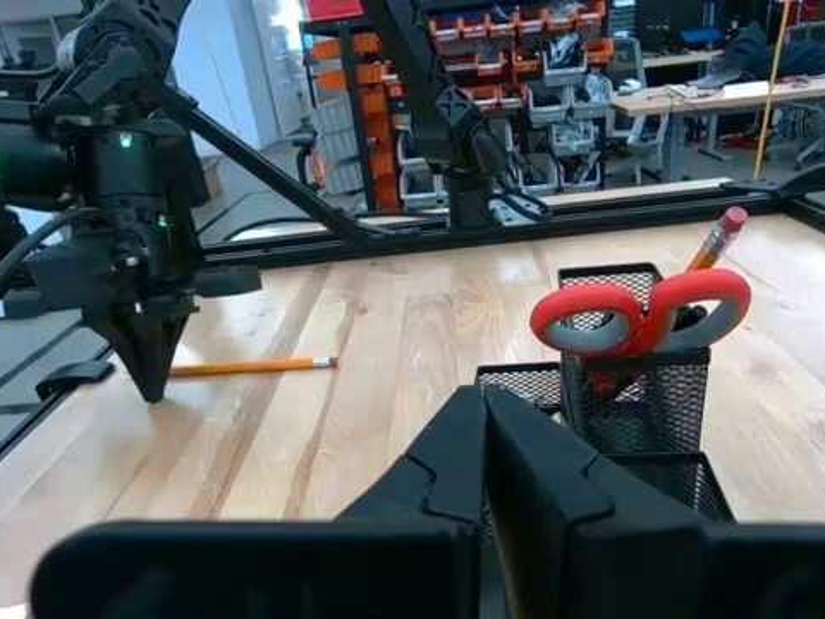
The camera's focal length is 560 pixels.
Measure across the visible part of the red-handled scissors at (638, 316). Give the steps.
Real size ≈ 7.1 cm
Edges: (534, 330), (750, 302)
Size in pixels = √((750 - 534)² + (330 - 302)²) = 218 px
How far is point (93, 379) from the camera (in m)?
0.47
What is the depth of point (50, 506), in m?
0.34
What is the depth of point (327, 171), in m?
2.75
